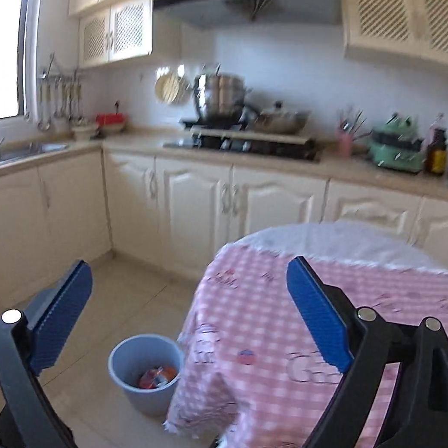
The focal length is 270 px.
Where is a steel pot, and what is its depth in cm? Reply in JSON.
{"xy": [220, 94], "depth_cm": 129.8}
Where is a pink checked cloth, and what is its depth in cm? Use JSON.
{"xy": [255, 377], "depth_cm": 25.3}
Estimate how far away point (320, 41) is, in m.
1.220
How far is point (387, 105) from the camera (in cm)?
111.1
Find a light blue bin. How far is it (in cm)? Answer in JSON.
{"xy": [138, 354], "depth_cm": 81.7}
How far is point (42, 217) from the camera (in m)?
1.217
